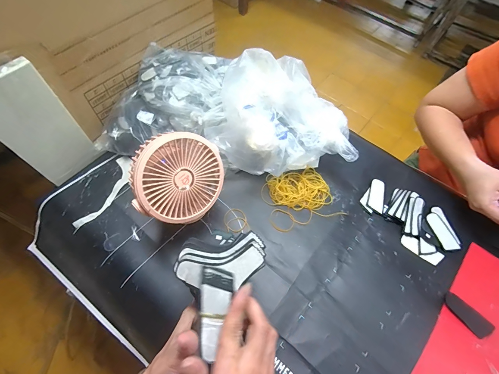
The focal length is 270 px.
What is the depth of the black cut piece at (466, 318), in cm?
41.3
